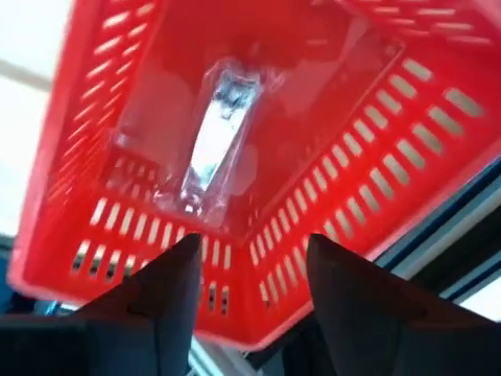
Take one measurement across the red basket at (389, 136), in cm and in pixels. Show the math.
Real size ≈ 12.6 cm
Opposite edges: (31, 175), (473, 175)
Apparent size = 473 − 31 = 442 px
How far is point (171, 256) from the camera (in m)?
0.085
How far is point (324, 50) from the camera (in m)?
0.129
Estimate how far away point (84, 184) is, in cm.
14.8
